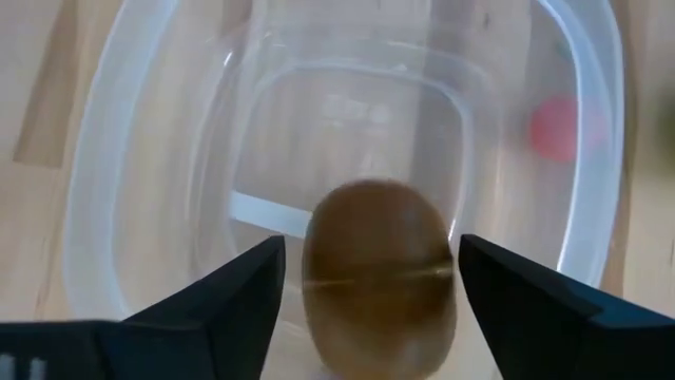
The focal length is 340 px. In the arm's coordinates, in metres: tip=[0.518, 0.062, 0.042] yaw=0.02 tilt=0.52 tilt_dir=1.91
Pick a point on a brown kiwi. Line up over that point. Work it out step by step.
Brown kiwi: pixel (378, 291)
Spot straight below the gripper: (375, 249)
Offset right in the picture ≈ 0.001 m
Offset up in the picture ≈ -0.013 m
Picture right, in the arm's axes = (cos(yaw), sin(yaw)) = (cos(0.02), sin(0.02)) = (1.000, 0.020)
Picture up, in the arm's axes = (-sin(yaw), cos(yaw)) = (-0.020, 1.000)
Move = offset right * picture right + offset up * picture up = 0.001 * (1.000, 0.020) + (-0.013) * (-0.020, 1.000) = (0.001, -0.013) m
New position = tip + move = (0.518, 0.062) + (0.001, -0.013) = (0.519, 0.049) m
Distance to move = sqrt(0.001^2 + (-0.013)^2) = 0.013 m
Lined up to begin with (within 0.02 m)? 0.013 < 0.02, so yes
